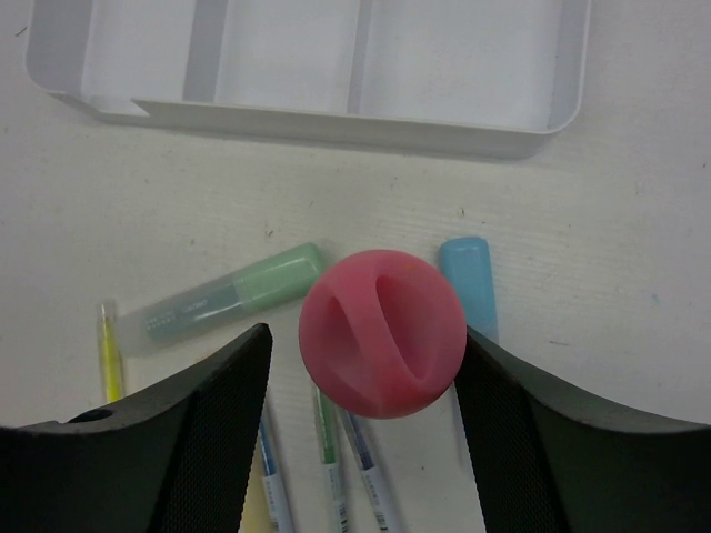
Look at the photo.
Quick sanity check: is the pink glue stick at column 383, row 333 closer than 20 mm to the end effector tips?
No.
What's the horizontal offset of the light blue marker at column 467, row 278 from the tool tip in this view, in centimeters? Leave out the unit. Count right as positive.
5.0
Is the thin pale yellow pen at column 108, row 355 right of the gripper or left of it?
left
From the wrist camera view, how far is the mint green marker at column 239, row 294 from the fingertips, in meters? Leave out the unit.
0.093
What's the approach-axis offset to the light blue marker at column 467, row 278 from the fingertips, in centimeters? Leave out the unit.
4.9
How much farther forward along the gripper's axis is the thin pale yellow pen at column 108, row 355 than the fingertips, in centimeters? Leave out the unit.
3.6
